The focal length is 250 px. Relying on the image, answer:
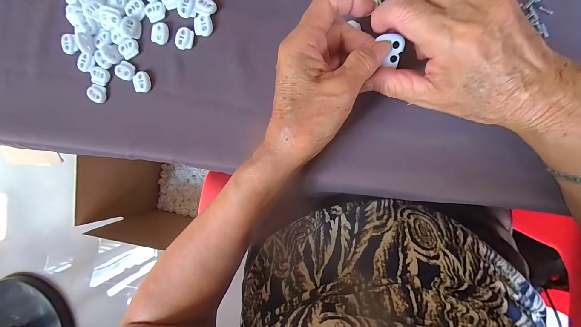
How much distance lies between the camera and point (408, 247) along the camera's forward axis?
23.7 cm

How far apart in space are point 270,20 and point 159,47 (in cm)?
12.5

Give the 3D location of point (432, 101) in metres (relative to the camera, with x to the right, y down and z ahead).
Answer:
(0.105, -0.045, 0.187)

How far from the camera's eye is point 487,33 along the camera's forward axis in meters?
0.147

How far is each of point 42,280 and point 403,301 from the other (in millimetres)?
1411

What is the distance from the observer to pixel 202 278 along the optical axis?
0.732ft

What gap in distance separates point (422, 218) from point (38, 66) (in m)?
0.477

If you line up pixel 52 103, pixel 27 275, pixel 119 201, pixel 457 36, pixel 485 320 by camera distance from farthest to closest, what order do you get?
pixel 27 275
pixel 119 201
pixel 52 103
pixel 485 320
pixel 457 36

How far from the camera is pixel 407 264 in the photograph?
0.730 ft

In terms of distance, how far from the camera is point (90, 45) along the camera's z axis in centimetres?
28.2

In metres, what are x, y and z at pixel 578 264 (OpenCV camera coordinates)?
(0.296, 0.104, 0.260)

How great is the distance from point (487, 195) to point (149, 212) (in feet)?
2.738

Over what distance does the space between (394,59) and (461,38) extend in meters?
0.053

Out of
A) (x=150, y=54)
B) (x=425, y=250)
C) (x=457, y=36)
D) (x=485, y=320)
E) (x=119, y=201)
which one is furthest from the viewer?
(x=119, y=201)

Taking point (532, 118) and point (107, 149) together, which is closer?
point (532, 118)

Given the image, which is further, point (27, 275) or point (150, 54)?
point (27, 275)

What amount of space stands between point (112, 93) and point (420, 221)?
0.364 m

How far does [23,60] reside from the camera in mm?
316

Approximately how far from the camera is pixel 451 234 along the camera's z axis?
255 millimetres

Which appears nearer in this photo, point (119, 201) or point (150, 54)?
point (150, 54)

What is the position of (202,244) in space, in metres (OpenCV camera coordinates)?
(-0.075, 0.069, 0.218)

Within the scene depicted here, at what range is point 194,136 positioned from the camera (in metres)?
0.279

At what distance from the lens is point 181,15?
0.871ft
